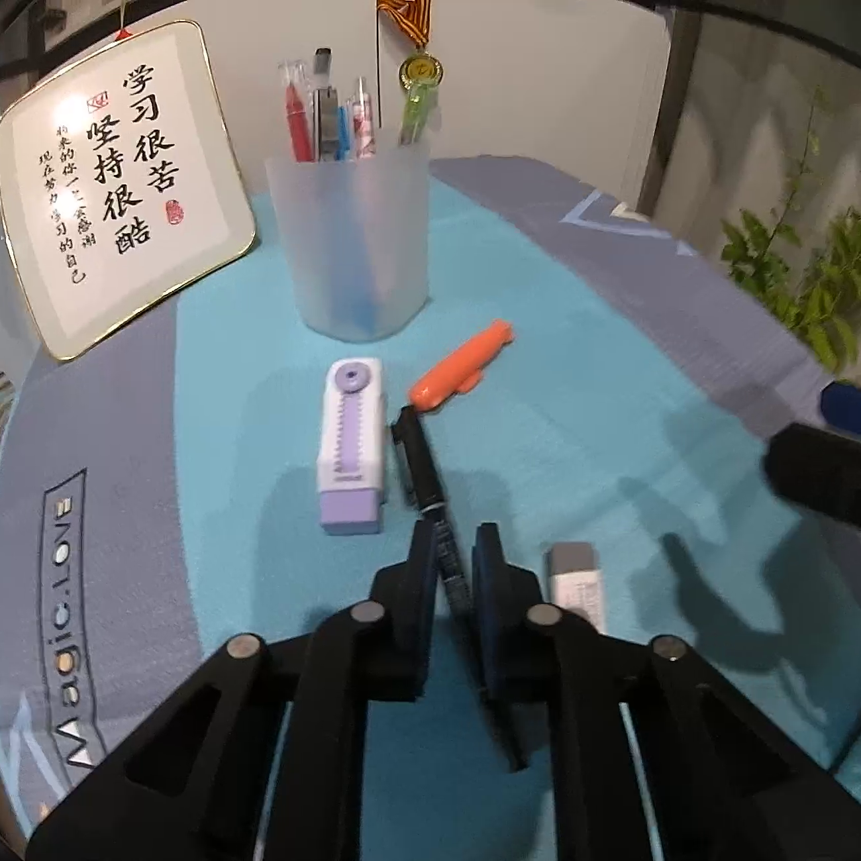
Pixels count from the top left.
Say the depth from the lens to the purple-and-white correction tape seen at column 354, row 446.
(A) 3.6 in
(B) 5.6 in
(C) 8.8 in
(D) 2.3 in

(B) 5.6 in

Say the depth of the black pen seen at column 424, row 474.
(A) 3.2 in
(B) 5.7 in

(B) 5.7 in

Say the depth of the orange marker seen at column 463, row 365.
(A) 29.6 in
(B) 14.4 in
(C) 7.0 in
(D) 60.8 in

(C) 7.0 in

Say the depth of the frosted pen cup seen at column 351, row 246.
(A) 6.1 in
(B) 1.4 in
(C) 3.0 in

(A) 6.1 in

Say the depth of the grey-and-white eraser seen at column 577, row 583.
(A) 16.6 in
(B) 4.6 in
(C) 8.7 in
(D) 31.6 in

(B) 4.6 in

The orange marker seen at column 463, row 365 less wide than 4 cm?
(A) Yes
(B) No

(A) Yes

